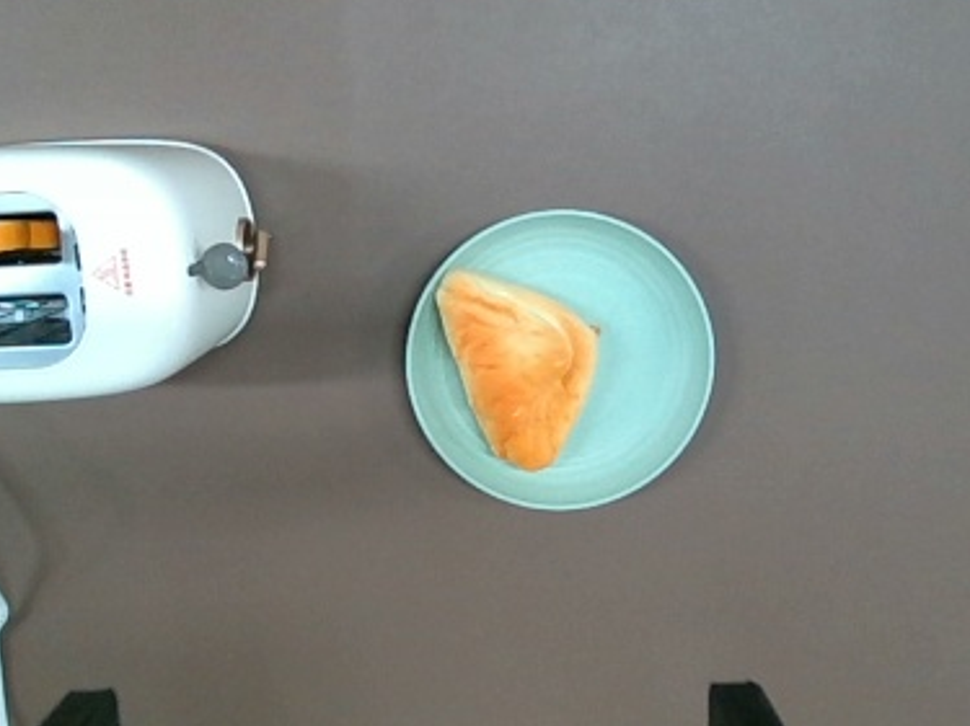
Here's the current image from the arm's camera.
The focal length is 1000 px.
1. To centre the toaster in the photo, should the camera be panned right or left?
left
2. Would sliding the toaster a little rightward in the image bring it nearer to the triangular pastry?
yes
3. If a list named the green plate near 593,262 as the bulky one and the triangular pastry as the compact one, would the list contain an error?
no
